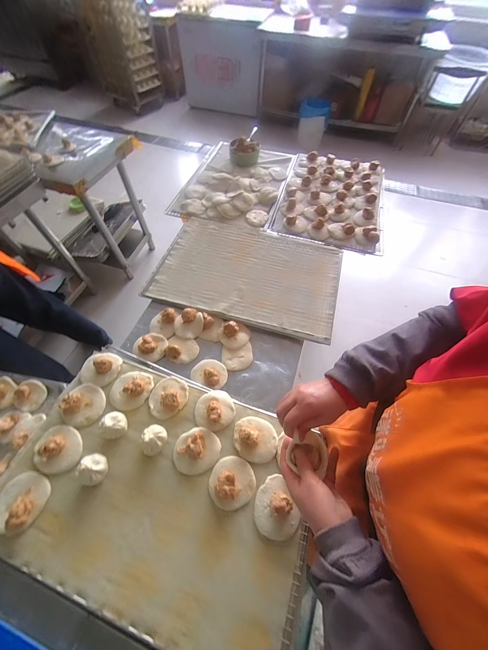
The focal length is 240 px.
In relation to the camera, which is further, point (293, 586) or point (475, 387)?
point (293, 586)

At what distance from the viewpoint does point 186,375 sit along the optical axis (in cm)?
64.8

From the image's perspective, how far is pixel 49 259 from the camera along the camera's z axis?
1605 millimetres

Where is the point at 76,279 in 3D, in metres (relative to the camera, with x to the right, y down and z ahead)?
(-1.205, -0.327, 1.735)

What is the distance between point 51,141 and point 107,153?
32.7cm

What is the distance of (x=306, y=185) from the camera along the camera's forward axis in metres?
1.086

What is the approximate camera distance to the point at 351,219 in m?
0.990

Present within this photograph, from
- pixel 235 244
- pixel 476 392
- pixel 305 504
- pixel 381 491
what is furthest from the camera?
pixel 235 244

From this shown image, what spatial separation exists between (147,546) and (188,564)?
0.081 meters

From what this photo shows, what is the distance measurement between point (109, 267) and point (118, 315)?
0.361 meters

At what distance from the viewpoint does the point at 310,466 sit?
1.270 feet

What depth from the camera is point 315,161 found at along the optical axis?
116.1 centimetres

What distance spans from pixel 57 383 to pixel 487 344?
969 millimetres

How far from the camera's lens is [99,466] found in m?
0.472

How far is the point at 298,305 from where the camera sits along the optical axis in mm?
752

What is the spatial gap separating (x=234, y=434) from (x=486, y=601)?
16.92 inches

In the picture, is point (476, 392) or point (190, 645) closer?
point (476, 392)

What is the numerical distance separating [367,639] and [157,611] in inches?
13.99

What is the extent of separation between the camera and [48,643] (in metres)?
0.385

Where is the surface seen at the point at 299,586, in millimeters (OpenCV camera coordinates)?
(96, 457, 421)

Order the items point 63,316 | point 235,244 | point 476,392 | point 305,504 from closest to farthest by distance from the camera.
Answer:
point 476,392 < point 305,504 < point 235,244 < point 63,316

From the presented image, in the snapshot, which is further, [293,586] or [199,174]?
[199,174]

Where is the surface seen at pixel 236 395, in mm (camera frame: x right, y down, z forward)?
(-19, 186, 631)
